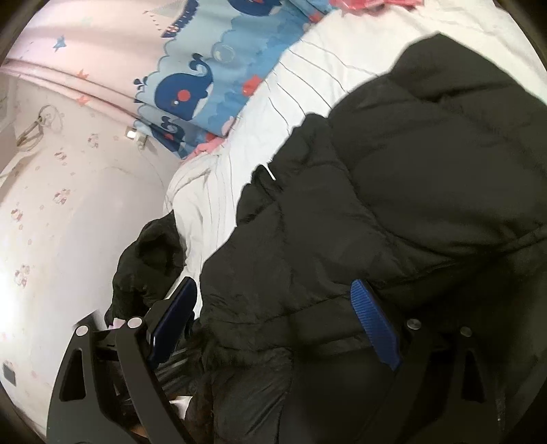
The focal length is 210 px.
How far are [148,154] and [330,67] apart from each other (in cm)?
105.6

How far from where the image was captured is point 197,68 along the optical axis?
23.08 inches

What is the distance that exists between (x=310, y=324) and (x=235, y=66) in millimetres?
793

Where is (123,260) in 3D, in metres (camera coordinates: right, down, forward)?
(-0.460, 0.117, 0.528)

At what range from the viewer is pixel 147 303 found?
1.702ft

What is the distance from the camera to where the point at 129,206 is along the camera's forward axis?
1.07 m

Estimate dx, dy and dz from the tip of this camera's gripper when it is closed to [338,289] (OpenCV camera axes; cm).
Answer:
(4.4, 0.9, 0.4)

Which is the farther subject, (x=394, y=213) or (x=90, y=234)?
(x=90, y=234)

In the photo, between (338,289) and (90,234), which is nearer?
(338,289)

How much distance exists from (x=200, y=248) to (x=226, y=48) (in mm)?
707

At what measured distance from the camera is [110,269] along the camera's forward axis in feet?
2.74

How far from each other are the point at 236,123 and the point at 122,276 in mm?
659

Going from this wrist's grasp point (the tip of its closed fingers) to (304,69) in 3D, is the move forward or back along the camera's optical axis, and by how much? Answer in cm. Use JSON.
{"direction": "forward", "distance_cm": 27.5}

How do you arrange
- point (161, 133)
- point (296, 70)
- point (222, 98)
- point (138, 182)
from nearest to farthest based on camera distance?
point (296, 70), point (222, 98), point (161, 133), point (138, 182)

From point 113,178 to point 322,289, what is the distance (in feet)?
4.67

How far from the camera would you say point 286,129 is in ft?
1.37

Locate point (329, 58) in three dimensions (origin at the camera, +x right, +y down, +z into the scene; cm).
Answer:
(12.2, -34.9, 33.8)

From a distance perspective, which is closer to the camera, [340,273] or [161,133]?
[340,273]

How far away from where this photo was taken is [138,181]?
117.0 cm

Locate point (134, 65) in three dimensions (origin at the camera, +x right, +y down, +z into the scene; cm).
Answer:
(-55.2, -62.9, 52.9)

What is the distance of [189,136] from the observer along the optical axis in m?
0.86

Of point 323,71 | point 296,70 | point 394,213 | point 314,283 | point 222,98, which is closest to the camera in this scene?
point 394,213

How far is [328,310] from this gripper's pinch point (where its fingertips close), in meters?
0.05

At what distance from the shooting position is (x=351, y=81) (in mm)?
276

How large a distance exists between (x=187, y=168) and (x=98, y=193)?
70.1 centimetres

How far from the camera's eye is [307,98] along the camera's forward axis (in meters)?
0.38

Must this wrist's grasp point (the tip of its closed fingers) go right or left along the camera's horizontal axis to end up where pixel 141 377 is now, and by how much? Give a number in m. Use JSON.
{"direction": "left", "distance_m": 0.040}
